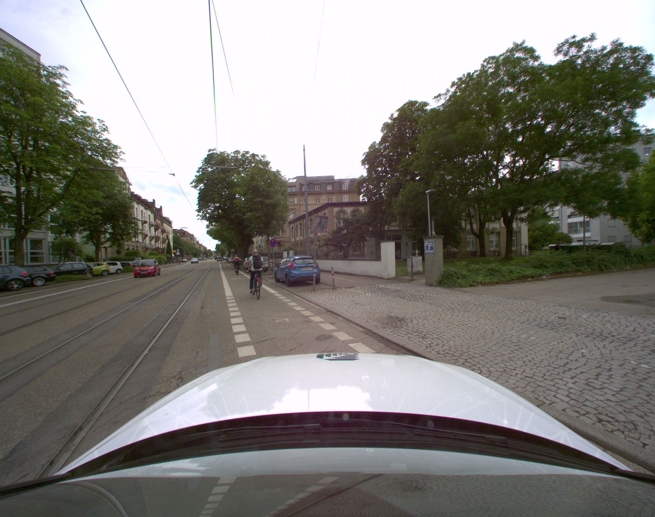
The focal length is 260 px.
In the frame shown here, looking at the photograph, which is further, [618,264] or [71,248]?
[71,248]

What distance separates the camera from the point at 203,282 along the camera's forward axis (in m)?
15.2

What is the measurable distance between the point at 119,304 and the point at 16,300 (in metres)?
6.44

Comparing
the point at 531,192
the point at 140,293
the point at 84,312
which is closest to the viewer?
the point at 84,312

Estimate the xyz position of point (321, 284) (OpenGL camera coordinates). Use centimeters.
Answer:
(-25, -123, -1227)

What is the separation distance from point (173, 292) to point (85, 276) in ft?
56.3

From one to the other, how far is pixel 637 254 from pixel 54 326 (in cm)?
2604

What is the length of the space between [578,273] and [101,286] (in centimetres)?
2495

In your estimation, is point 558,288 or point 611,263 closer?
point 558,288

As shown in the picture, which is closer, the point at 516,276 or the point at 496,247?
the point at 516,276

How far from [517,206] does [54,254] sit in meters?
56.8

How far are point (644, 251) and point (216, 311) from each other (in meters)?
23.7

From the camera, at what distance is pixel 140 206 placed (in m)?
69.1

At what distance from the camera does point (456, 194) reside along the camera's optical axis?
16.0 meters

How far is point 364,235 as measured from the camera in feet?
85.5

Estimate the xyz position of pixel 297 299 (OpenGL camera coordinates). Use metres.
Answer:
(-1.00, -1.40, -8.79)

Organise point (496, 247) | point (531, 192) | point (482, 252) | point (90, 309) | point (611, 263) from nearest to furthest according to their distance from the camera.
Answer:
1. point (90, 309)
2. point (531, 192)
3. point (611, 263)
4. point (482, 252)
5. point (496, 247)

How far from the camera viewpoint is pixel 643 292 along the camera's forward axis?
23.3 ft

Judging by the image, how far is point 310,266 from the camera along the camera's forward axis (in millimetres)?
12454

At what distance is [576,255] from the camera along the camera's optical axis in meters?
12.5

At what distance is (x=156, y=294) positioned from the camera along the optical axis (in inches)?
434

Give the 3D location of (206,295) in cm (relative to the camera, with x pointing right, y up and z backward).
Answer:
(-452, -137, -978)

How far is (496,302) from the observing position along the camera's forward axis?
6.80 m
